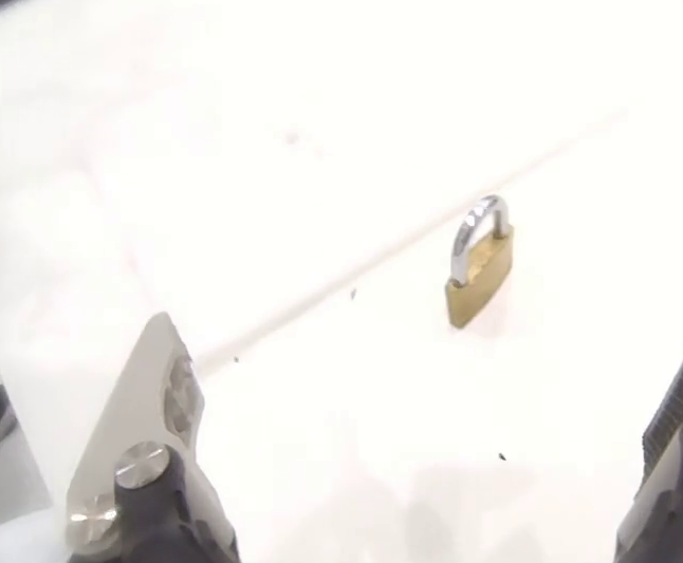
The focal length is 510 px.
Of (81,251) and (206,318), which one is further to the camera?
(81,251)

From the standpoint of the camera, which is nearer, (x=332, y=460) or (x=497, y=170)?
(x=332, y=460)

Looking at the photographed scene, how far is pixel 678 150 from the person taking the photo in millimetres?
262

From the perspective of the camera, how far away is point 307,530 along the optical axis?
209 mm

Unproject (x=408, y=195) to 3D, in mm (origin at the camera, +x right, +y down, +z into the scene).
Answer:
(36, -48, 288)

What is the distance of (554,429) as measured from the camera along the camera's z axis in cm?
20.3

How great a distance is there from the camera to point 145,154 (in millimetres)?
354

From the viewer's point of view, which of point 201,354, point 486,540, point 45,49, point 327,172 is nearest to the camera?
point 486,540

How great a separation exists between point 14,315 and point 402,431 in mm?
220

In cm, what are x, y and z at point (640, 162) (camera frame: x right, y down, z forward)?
(16.7, -6.9, 26.4)

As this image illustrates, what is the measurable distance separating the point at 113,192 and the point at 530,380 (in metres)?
0.270

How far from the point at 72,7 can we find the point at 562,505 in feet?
1.805

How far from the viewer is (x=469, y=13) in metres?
0.369

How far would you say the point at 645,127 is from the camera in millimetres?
276

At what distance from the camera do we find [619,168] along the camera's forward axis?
26.5 centimetres

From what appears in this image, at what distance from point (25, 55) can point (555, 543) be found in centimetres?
51.9

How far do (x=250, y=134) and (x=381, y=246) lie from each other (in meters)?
0.130

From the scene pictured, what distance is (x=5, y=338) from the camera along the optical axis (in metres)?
0.297

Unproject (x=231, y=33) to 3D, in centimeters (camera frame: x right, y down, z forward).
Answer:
(-8.6, -19.2, 41.6)

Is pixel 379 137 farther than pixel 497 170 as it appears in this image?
Yes

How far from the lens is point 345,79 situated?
0.356 meters

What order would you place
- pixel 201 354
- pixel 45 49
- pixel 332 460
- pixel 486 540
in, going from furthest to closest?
pixel 45 49 → pixel 201 354 → pixel 332 460 → pixel 486 540

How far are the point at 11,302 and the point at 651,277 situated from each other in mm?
338
